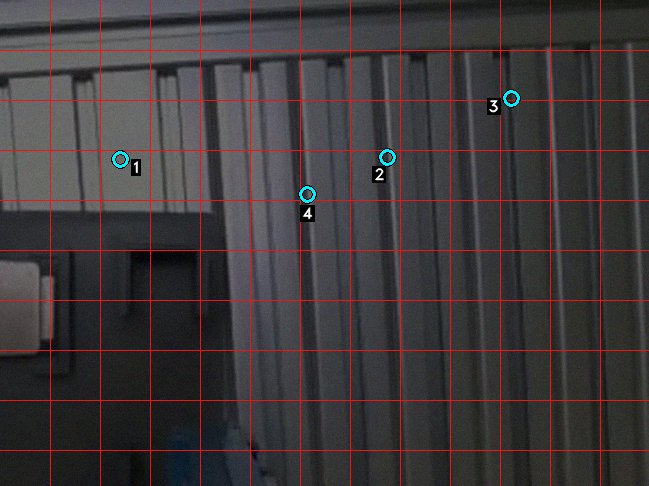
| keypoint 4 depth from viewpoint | 415 millimeters |
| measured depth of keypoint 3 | 439 millimeters |
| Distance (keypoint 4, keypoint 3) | 109 millimeters |
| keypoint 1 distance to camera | 397 millimeters |
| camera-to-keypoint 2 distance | 424 millimeters |
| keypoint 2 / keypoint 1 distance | 126 millimeters |
